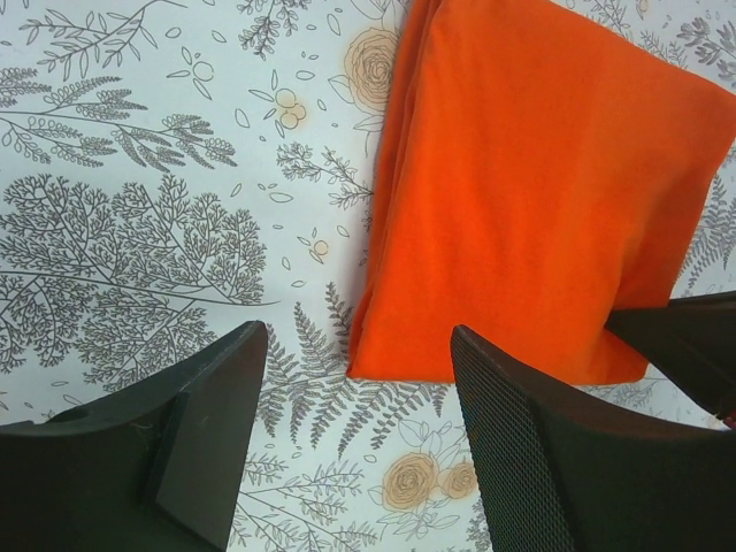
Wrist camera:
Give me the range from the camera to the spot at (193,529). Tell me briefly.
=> The spot at (193,529) sits about 0.089 m away.
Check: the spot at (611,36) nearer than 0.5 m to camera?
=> yep
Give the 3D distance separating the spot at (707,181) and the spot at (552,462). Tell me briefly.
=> I'd say 0.316 m.
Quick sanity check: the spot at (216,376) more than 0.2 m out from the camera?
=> nope
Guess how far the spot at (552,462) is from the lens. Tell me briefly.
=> The camera is 0.071 m from the spot at (552,462).
